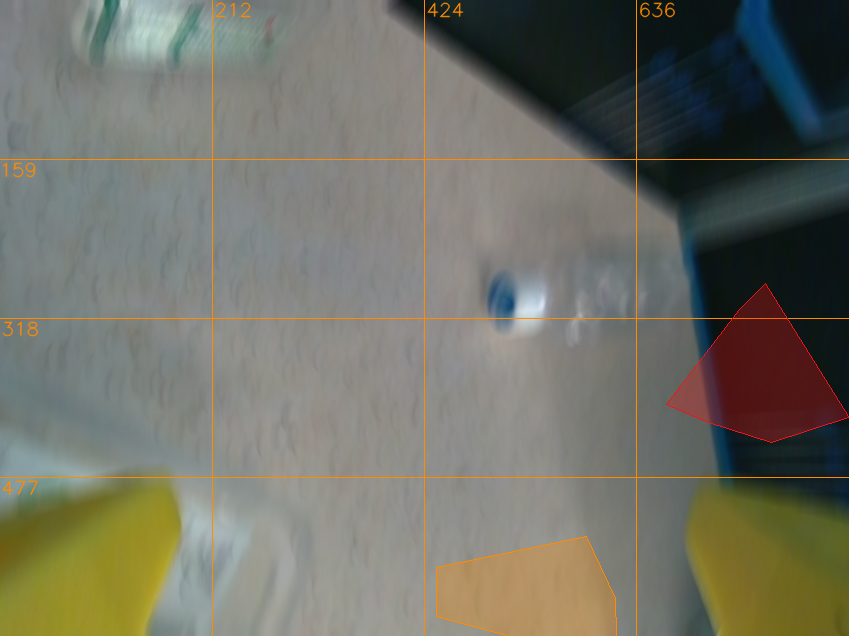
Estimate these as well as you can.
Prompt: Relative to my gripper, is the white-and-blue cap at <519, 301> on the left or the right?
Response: right

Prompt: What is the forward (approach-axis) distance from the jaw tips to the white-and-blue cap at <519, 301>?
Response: ~0.200 metres

